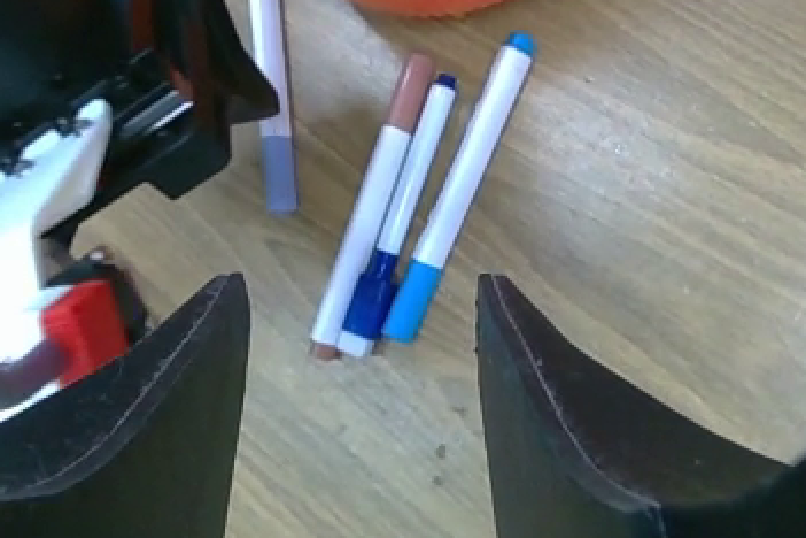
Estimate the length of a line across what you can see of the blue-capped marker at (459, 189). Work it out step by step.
Real span ≈ 12.3 cm
Edge pixels: (396, 339), (525, 34)
Span in pixels = sqrt((525 - 396)^2 + (339 - 34)^2) = 331 px
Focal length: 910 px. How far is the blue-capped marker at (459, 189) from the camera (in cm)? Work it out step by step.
Depth = focal length * real span / span in pixels = 910 * 12.3 / 331 = 33.8 cm
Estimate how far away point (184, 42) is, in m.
0.252
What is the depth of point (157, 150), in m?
0.231
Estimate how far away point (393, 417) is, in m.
0.339
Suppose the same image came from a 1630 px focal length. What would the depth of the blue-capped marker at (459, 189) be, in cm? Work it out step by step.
Depth = focal length * real span / span in pixels = 1630 * 12.3 / 331 = 60.6 cm
